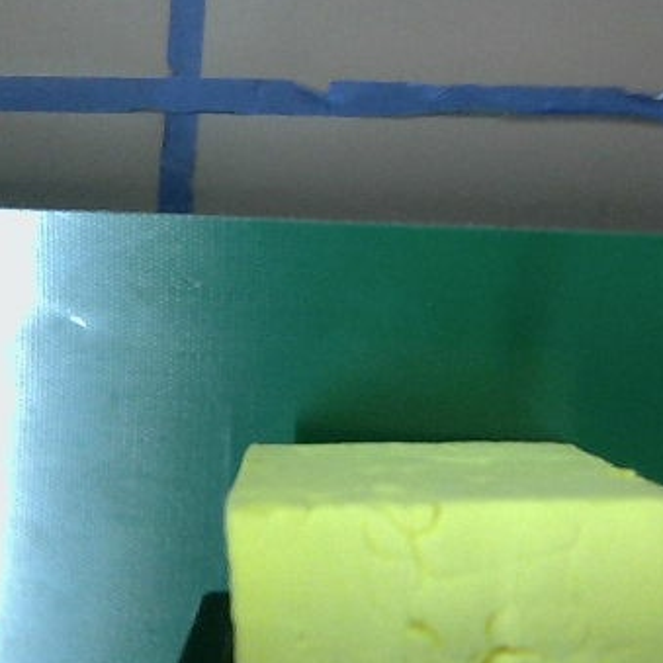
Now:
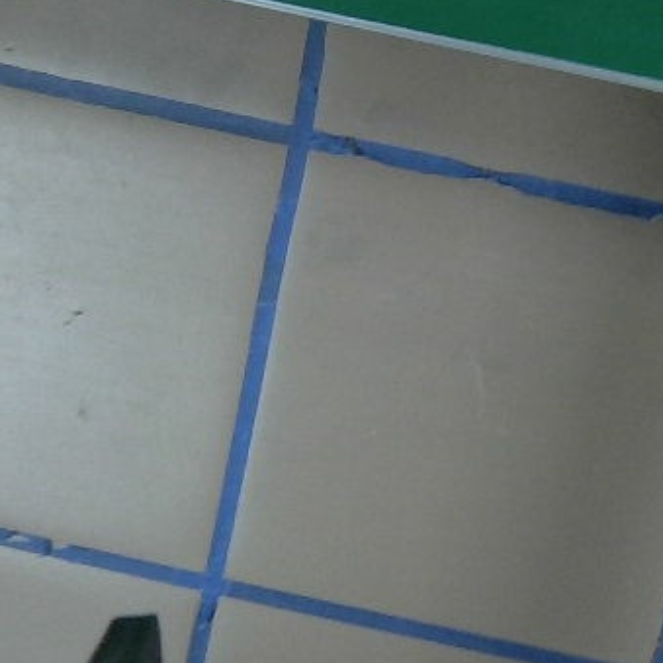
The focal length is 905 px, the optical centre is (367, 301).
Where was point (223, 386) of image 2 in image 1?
out of view
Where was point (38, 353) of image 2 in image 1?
out of view
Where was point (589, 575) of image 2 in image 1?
out of view
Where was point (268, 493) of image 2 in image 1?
out of view
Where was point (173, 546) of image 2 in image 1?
out of view
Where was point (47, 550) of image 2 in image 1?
out of view
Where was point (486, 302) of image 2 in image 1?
out of view
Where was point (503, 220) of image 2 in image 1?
out of view
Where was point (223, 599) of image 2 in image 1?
out of view
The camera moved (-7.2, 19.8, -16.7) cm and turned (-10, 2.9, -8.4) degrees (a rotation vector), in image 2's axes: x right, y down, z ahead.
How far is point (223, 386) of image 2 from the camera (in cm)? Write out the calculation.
In image 1: out of view, so can't triangulate
Depth by eye ~ 46.4 cm
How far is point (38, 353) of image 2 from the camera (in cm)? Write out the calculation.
In image 1: out of view, so can't triangulate
Depth by eye ~ 46.7 cm
